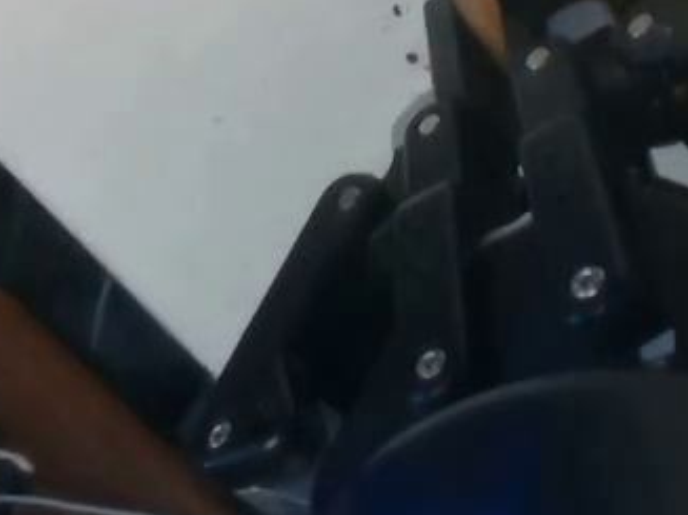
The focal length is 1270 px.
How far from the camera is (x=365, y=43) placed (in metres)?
0.480

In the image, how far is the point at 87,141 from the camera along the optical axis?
609 millimetres

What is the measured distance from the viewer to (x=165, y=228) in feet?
2.088

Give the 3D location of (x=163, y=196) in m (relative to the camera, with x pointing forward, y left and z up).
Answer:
(0.616, 0.087, 0.029)

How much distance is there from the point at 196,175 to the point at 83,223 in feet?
0.327

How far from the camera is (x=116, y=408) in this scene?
88.2 centimetres

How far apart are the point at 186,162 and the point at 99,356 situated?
289 mm

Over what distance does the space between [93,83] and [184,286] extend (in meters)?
0.137

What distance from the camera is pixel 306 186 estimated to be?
1.842ft

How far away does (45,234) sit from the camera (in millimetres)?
696

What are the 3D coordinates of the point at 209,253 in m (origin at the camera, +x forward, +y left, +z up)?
(0.636, 0.067, 0.002)

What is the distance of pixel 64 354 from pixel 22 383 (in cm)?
6.9

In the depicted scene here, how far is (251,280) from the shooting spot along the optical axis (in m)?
0.638

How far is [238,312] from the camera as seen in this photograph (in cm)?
66.5

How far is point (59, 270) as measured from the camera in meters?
0.739

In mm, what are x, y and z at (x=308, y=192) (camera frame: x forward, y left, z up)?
(564, 16, 29)
